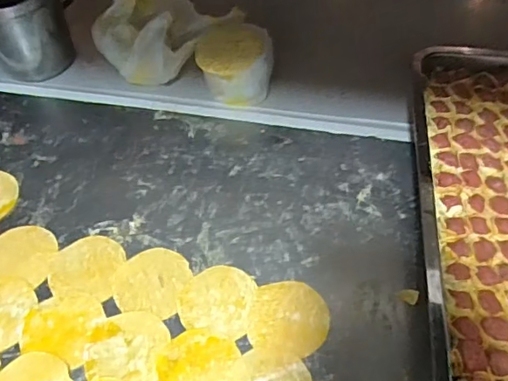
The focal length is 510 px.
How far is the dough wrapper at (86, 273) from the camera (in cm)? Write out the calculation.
Edge pixels: (50, 263), (123, 263)
Actual size: about 8.0 cm
Size in pixels = 123 - 50 = 73 px
Distance from the camera = focal length * actual size / size in pixels = 510 * 8.0 / 73 = 55.9 cm
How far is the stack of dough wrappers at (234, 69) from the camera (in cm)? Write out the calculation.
Edge pixels: (234, 23), (234, 105)
Actual size: about 11.0 cm
Size in pixels = 105 - 23 = 82 px
Distance from the camera = focal length * actual size / size in pixels = 510 * 11.0 / 82 = 68.4 cm
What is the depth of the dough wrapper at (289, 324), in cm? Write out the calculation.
Edge pixels: (249, 319), (330, 319)
Actual size: about 8.3 cm
Size in pixels = 330 - 249 = 81 px
Distance from the camera = focal length * actual size / size in pixels = 510 * 8.3 / 81 = 52.3 cm
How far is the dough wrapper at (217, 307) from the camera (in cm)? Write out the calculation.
Edge pixels: (179, 294), (249, 311)
Actual size: about 7.6 cm
Size in pixels = sqrt((249 - 179)^2 + (311 - 294)^2) = 72 px
Distance from the camera = focal length * actual size / size in pixels = 510 * 7.6 / 72 = 53.8 cm
